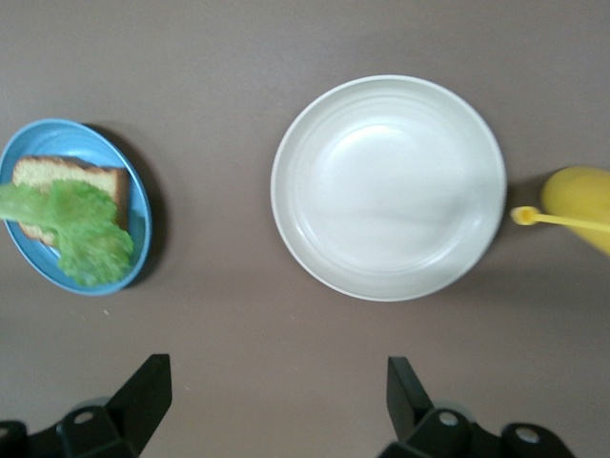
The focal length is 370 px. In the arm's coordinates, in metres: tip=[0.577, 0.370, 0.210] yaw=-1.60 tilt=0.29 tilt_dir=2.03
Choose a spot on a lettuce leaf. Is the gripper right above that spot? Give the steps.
Lettuce leaf: at (77, 212)
Going straight down, the gripper lands at: (347, 240)
Gap right in the image ≈ -0.287 m
Gap up in the image ≈ 0.023 m
Image right, in the arm's axes = (cos(yaw), sin(yaw)) = (cos(-1.60), sin(-1.60)) = (-0.029, -1.000)
Image up, in the arm's axes = (-sin(yaw), cos(yaw)) = (1.000, -0.029)
Move = gap right * image right + gap up * image up = -0.287 * (-0.029, -1.000) + 0.023 * (1.000, -0.029) = (0.031, 0.286) m
New position = tip + move = (0.577, 0.370) + (0.031, 0.286) = (0.608, 0.656) m
Distance to move = sqrt(0.031^2 + 0.286^2) = 0.288 m
Lined up (within 0.02 m)? 0.288 >= 0.02, so no
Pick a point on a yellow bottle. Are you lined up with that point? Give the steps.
Yellow bottle: at (577, 193)
Going straight down, the gripper lands at: (347, 240)
Gap right in the image ≈ 0.165 m
Gap up in the image ≈ 0.060 m
Image right, in the arm's axes = (cos(yaw), sin(yaw)) = (cos(-1.60), sin(-1.60)) = (-0.029, -1.000)
Image up, in the arm's axes = (-sin(yaw), cos(yaw)) = (1.000, -0.029)
Move = gap right * image right + gap up * image up = 0.165 * (-0.029, -1.000) + 0.060 * (1.000, -0.029) = (0.055, -0.167) m
New position = tip + move = (0.577, 0.370) + (0.055, -0.167) = (0.632, 0.203) m
Distance to move = sqrt(0.055^2 + (-0.167)^2) = 0.176 m
Lined up (within 0.02 m)? 0.176 >= 0.02, so no
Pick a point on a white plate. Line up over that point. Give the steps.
White plate: at (388, 176)
Going straight down, the gripper lands at: (347, 240)
Gap right in the image ≈ 0.036 m
Gap up in the image ≈ 0.062 m
Image right, in the arm's axes = (cos(yaw), sin(yaw)) = (cos(-1.60), sin(-1.60)) = (-0.029, -1.000)
Image up, in the arm's axes = (-sin(yaw), cos(yaw)) = (1.000, -0.029)
Move = gap right * image right + gap up * image up = 0.036 * (-0.029, -1.000) + 0.062 * (1.000, -0.029) = (0.061, -0.038) m
New position = tip + move = (0.577, 0.370) + (0.061, -0.038) = (0.638, 0.332) m
Distance to move = sqrt(0.061^2 + (-0.038)^2) = 0.072 m
Already lined up (within 0.02 m)? 0.072 >= 0.02, so no
